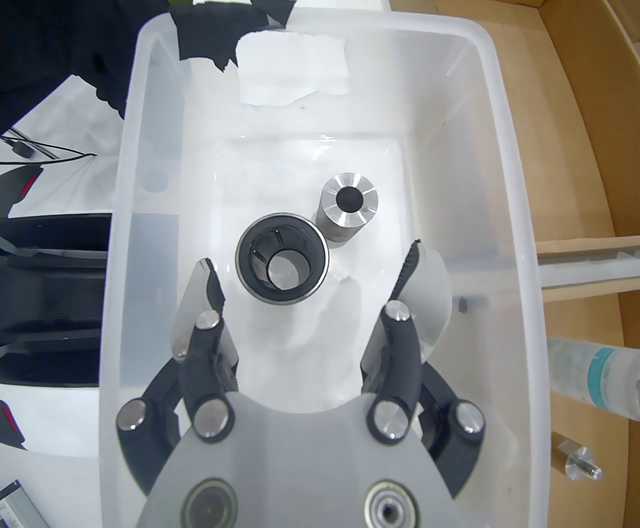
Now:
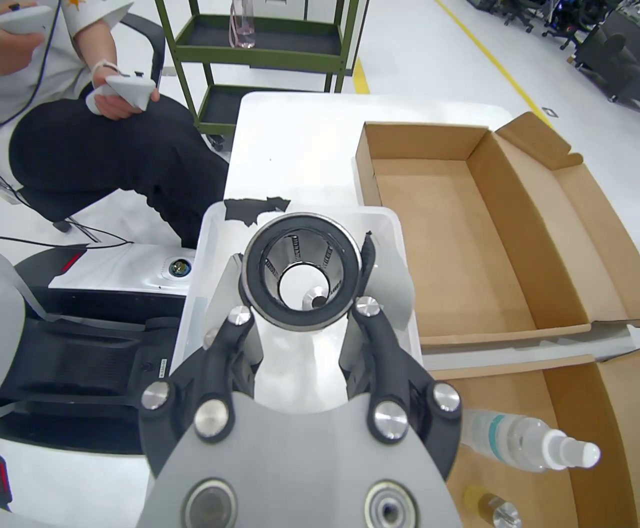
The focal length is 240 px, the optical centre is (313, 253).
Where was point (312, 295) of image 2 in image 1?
[337, 186]
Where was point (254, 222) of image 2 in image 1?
[231, 59]
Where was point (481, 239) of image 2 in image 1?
[561, 117]
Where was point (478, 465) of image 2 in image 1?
hidden
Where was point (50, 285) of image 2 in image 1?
[9, 215]
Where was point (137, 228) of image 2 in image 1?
[107, 144]
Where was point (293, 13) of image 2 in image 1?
out of view
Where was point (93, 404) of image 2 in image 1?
[91, 337]
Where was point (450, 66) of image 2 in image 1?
out of view
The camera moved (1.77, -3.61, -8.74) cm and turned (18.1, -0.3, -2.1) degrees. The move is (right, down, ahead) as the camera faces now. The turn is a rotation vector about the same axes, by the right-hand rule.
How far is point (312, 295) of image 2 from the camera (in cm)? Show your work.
Match in image 1: (337, 186)
Lens distortion: small
With the camera's turn undone = (337, 186) rotated by (-18.1, 0.3, 2.1) degrees = (338, 264)
Disparity in y = 264 - 295 = -31 px
Pixels from centre = 264 - 253 = 11 px
Depth = (focal length * move down - pixels from centre * move ahead) / disparity = (240 * (-3.61) - 11 * (-8.74)) / (-31) = (-866.4 - (-96.14)) / (-31) = -770.26 / (-31) = 24.8 cm
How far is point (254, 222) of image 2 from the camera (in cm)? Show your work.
Match in image 1: (231, 59)
Lens distortion: too large to triangulate
Depth by eye ~ 25.9 cm
